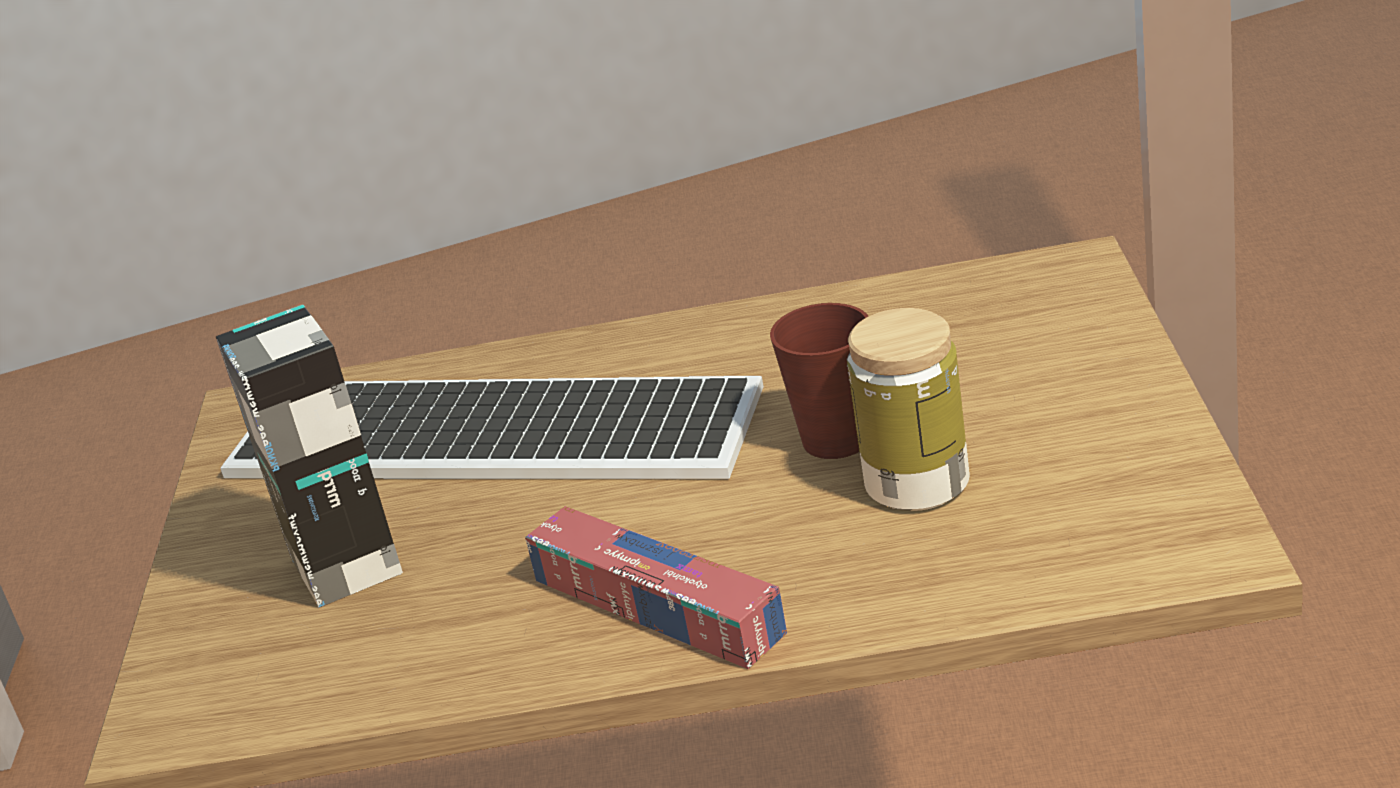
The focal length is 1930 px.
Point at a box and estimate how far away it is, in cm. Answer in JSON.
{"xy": [658, 586], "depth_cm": 130.8}
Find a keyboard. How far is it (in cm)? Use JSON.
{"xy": [546, 428], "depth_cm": 155.2}
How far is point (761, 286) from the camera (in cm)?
370.8
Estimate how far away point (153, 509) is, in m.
3.379
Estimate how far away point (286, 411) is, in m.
1.342
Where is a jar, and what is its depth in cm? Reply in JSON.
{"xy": [908, 409], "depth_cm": 135.0}
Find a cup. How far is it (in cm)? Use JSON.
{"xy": [819, 375], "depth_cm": 142.7}
